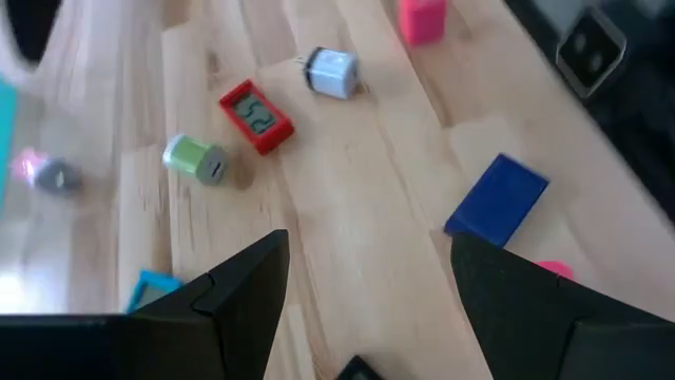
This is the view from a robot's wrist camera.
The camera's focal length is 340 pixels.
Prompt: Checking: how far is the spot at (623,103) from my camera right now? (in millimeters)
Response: Roughly 216 mm from the viewpoint.

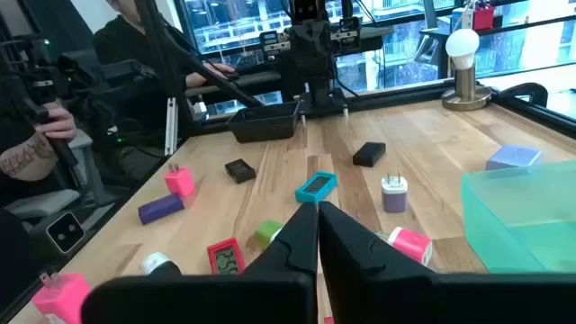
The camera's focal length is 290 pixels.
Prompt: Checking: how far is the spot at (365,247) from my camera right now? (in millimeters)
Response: Roughly 69 mm from the viewpoint.

